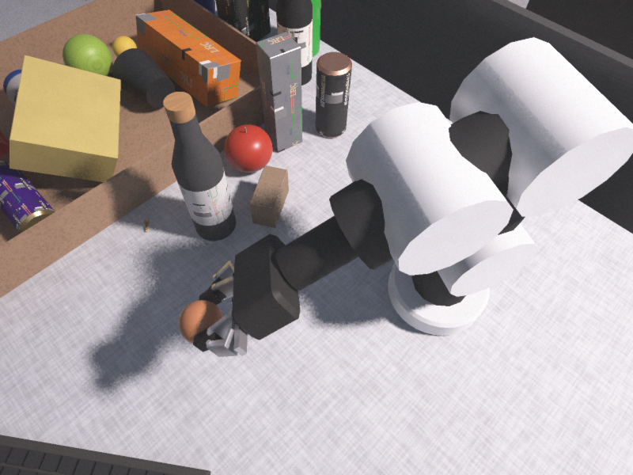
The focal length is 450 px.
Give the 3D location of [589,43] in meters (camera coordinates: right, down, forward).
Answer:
(0.440, -0.312, 0.728)

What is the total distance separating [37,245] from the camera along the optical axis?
0.593 meters

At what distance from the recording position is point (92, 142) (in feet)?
2.073

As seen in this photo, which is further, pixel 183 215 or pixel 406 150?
pixel 183 215

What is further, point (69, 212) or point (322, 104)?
point (322, 104)

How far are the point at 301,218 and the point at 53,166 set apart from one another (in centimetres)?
35.6

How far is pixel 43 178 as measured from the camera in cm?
70.8

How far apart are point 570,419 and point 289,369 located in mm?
337

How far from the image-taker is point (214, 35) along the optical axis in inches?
34.02

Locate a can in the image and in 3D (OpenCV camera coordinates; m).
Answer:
(20, 199), at (-0.407, -0.053, 0.621)

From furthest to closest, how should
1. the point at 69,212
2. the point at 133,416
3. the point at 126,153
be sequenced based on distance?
the point at 126,153 → the point at 69,212 → the point at 133,416

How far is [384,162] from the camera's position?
35.0 centimetres

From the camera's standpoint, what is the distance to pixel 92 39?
2.427 feet

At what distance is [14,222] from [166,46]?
0.381 metres

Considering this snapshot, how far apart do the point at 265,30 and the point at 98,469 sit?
2.623ft

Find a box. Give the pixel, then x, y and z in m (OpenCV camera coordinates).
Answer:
[65,122], at (-0.348, -0.159, 0.625)

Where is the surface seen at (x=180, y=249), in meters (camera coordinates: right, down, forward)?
(-0.196, 0.018, 0.646)

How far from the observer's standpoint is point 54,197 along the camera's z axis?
0.689m

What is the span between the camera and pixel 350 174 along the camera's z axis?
1.326 feet
